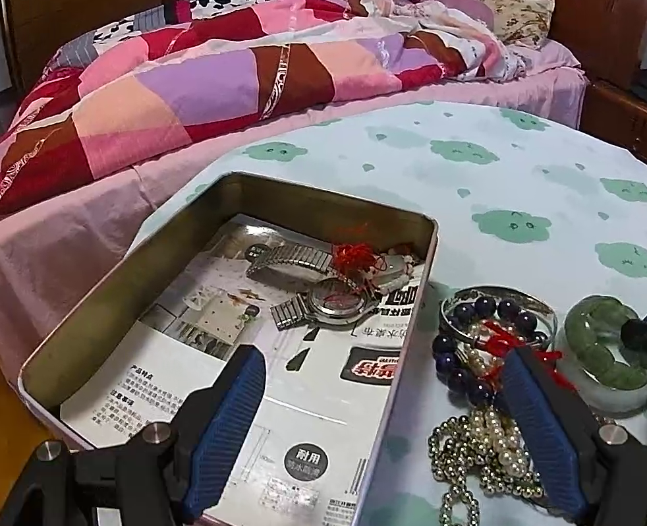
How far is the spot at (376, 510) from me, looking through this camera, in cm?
14.6 cm
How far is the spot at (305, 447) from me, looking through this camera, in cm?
16.5 cm
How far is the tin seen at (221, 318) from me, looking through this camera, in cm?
22.3 cm
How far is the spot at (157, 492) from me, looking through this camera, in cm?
6.2 cm
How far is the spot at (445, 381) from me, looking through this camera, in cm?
19.5 cm
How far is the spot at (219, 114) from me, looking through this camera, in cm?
73.6 cm
